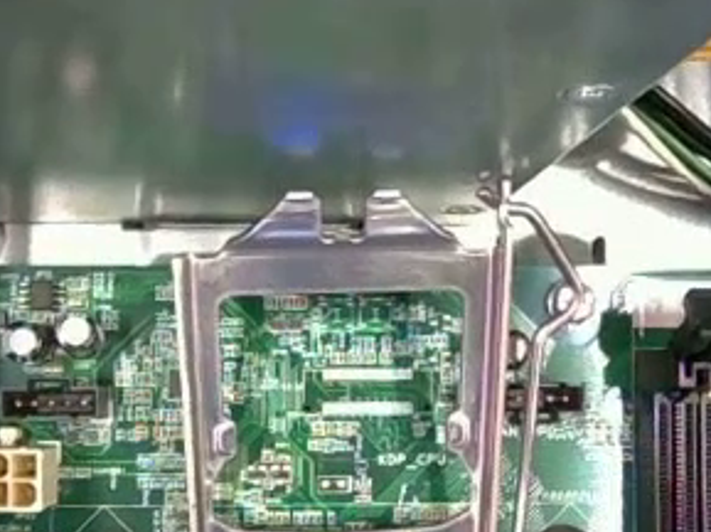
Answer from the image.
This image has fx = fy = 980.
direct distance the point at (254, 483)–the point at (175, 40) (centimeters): 9
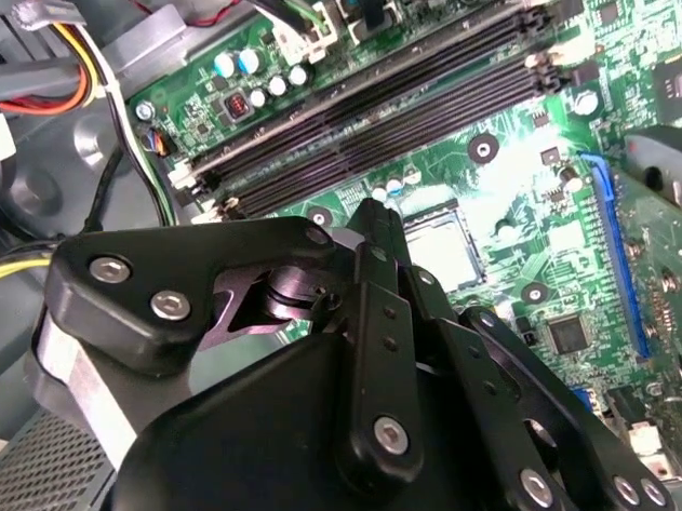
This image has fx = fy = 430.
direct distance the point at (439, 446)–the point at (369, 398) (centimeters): 2
